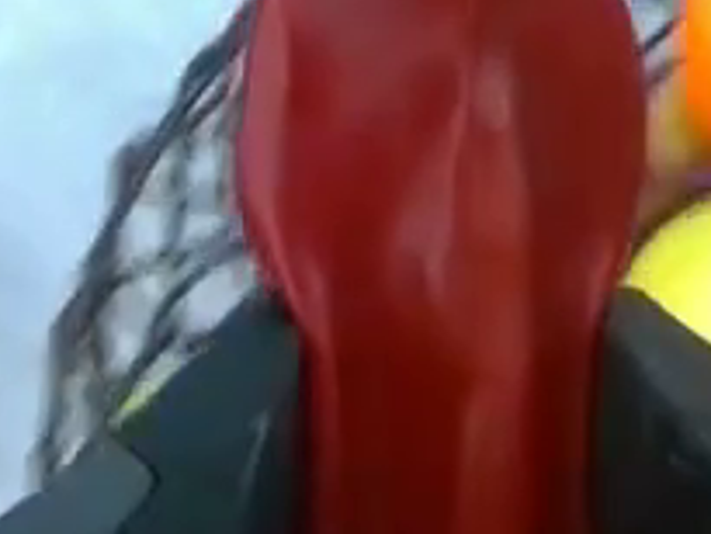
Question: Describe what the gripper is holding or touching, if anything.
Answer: The gripper has a glossy red object that looks like a pepper between its fingers.

Question: Does the point at (320, 490) appear closer to the camera than the point at (50, 497) in this picture? True or false?
Answer: False

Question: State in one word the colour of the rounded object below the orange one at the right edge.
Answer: Yellow

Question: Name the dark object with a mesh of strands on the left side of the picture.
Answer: a net

Question: depth from camera for the point at (306, 445)
(Unit: centimeters) Round it.
Answer: 10 cm

